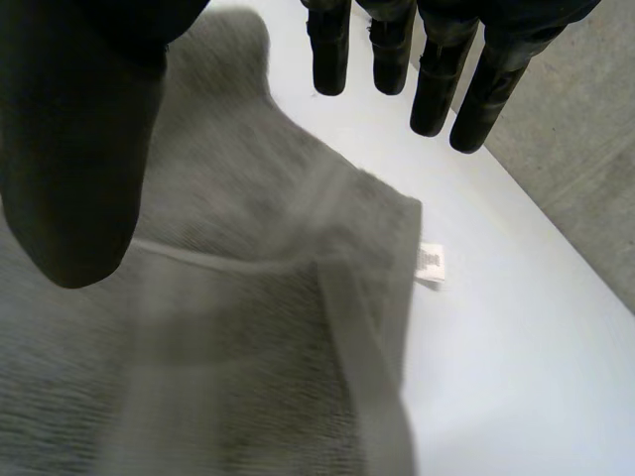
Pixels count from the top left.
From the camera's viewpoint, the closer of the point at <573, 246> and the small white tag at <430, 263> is the small white tag at <430, 263>.
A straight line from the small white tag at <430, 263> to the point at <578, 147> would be 366 mm long.
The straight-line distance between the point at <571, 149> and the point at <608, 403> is 362 mm.
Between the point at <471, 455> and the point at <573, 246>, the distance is 422 mm.
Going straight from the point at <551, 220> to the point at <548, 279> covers 174 mm.
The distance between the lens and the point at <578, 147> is 549 mm.
